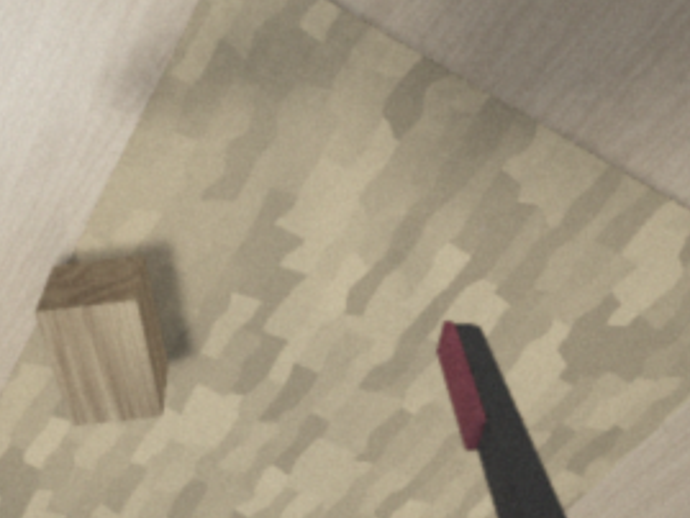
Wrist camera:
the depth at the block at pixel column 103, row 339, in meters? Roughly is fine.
0.21 meters.

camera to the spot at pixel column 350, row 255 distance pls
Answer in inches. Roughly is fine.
9 inches.

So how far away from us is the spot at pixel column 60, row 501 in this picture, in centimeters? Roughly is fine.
28 centimeters.

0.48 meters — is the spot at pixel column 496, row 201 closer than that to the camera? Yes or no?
Yes.

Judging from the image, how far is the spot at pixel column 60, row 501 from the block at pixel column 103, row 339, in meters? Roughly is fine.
0.11 meters.

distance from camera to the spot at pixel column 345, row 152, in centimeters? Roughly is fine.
22 centimeters.

